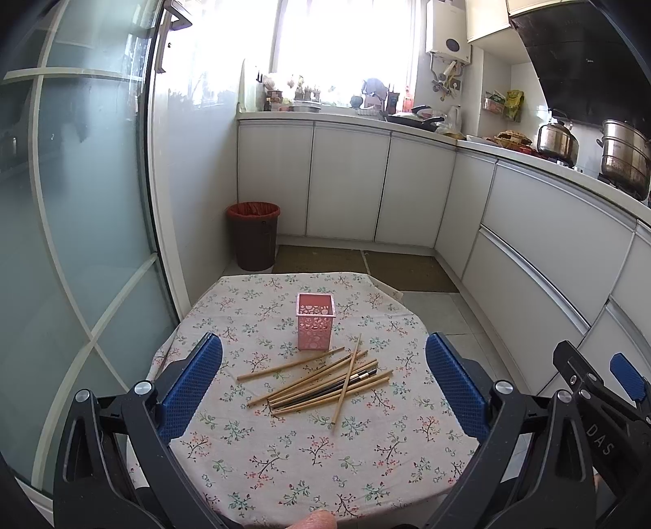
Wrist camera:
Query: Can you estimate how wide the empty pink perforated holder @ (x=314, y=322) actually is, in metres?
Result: 0.069 m.
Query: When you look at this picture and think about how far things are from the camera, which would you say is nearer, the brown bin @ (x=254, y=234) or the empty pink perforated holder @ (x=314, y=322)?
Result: The empty pink perforated holder.
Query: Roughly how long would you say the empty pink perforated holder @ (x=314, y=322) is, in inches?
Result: 4.9 in.
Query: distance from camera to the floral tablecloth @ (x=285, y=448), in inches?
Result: 12.8 in.
